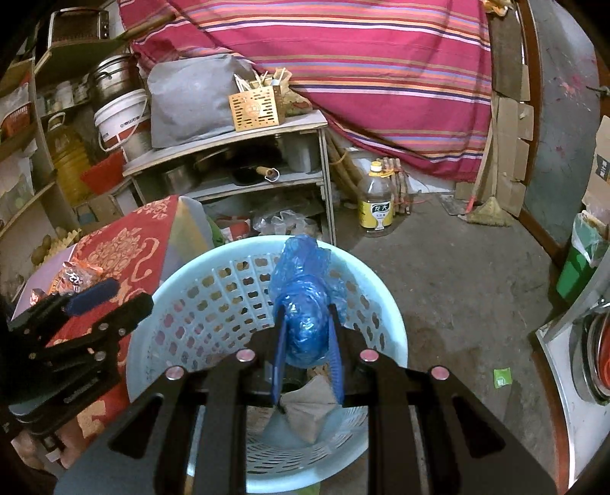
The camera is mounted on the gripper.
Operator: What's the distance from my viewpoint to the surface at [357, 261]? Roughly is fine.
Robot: That's 0.22 meters.
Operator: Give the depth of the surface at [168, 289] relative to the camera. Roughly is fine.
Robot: Close to 0.22 meters.
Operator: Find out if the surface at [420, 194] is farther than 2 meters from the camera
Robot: No
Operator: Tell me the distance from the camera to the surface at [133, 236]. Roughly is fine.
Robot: I'd say 0.37 meters.
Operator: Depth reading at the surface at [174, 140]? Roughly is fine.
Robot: 0.79 meters.
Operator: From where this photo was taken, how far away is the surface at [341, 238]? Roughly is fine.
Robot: Its depth is about 1.05 meters.
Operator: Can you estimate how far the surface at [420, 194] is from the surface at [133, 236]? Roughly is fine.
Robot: 1.38 meters
